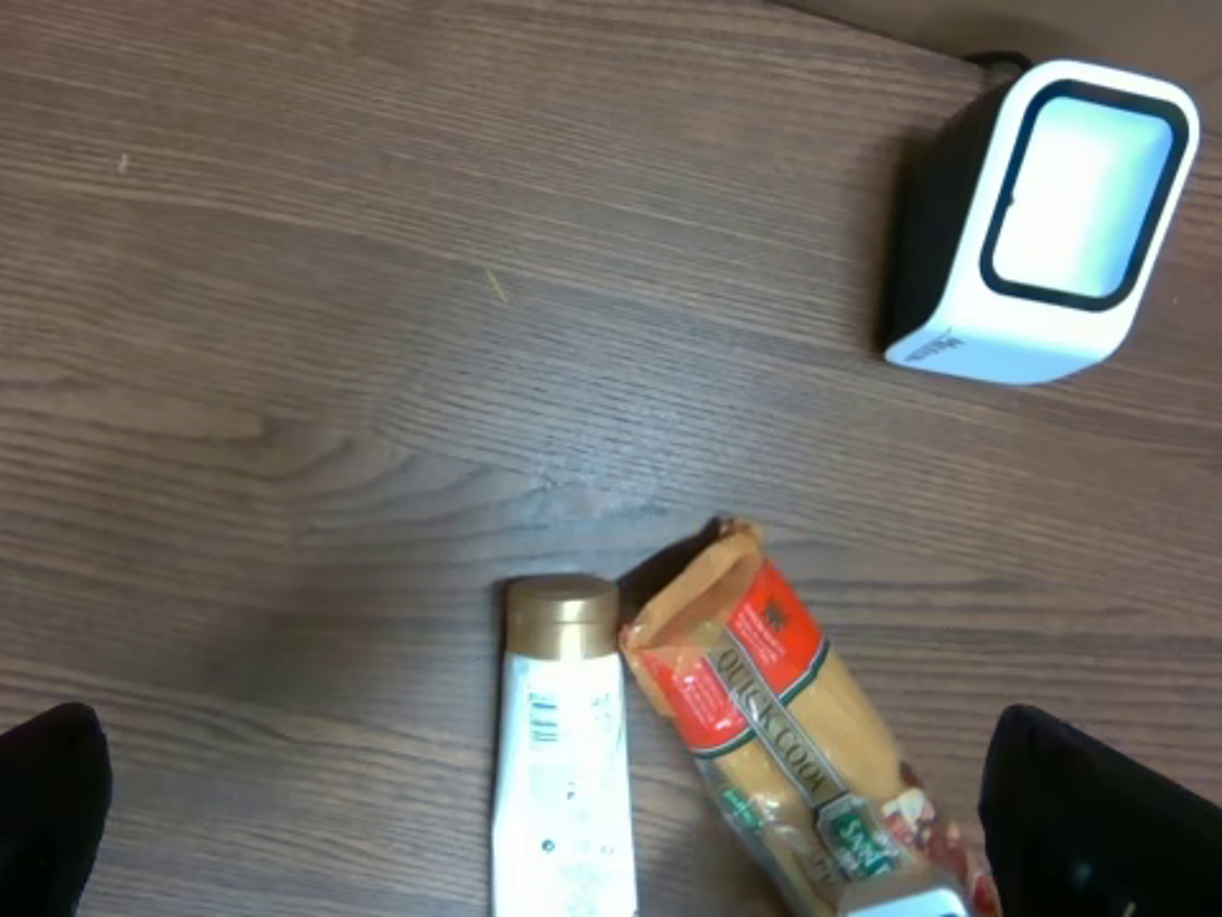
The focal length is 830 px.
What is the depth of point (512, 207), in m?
0.387
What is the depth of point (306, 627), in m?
0.366
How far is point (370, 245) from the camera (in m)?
0.377
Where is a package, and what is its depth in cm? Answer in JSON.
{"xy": [742, 673], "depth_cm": 35.1}
